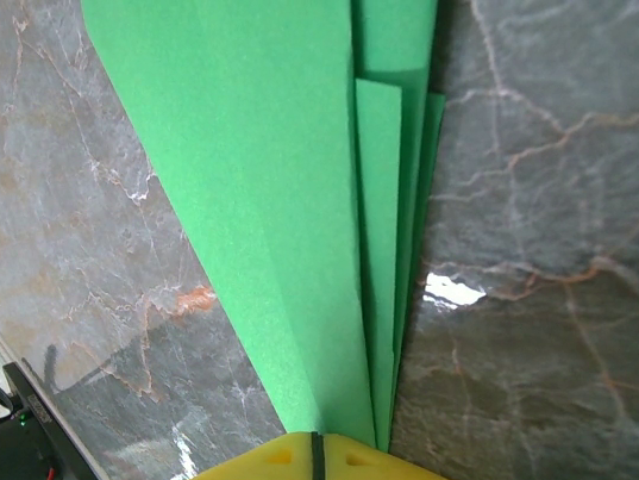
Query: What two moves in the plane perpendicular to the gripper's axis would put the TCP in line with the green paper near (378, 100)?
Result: right by 0.6 cm, up by 6.8 cm
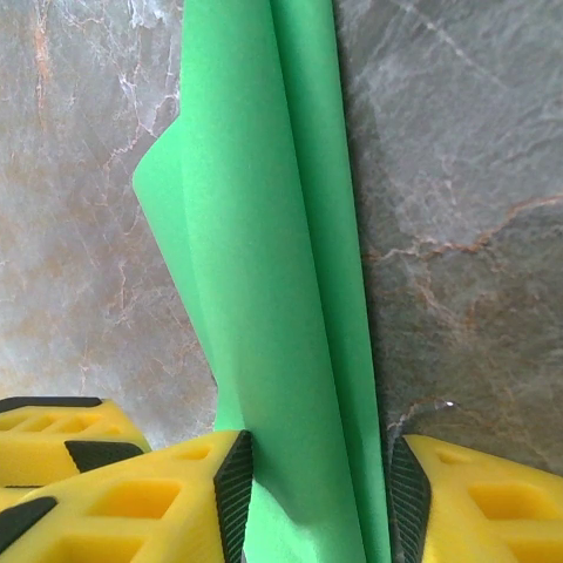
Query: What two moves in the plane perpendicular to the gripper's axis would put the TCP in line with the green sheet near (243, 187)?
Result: left by 1.4 cm, up by 5.3 cm
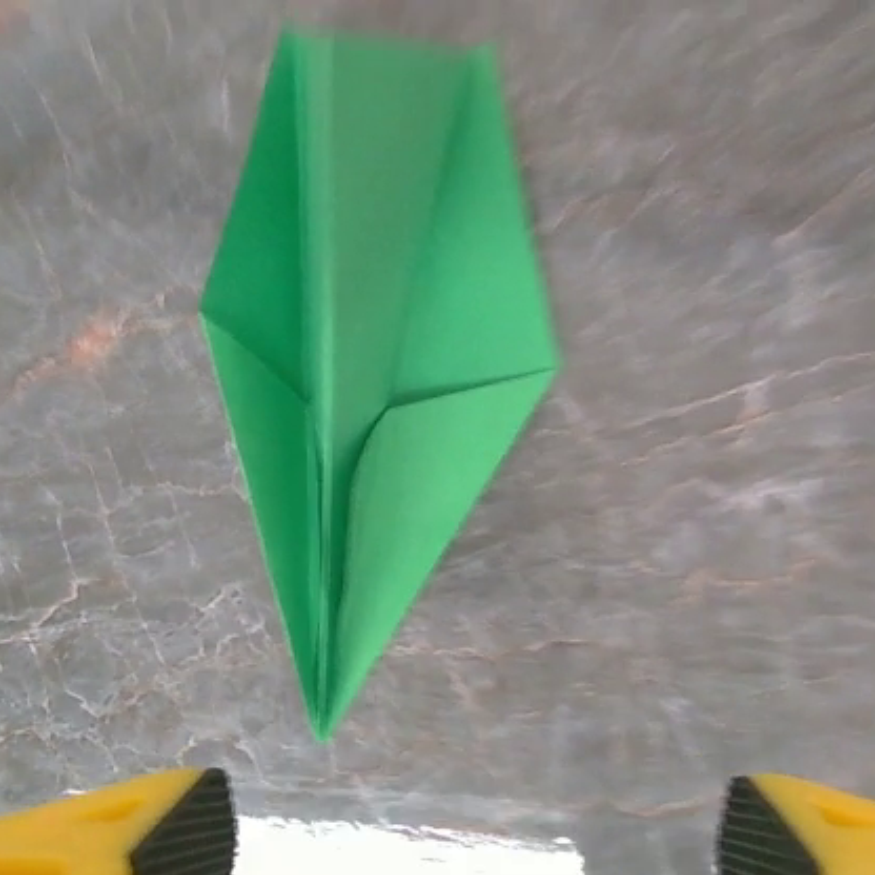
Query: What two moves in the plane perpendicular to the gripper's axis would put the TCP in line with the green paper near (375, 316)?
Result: left by 2.8 cm, up by 1.8 cm
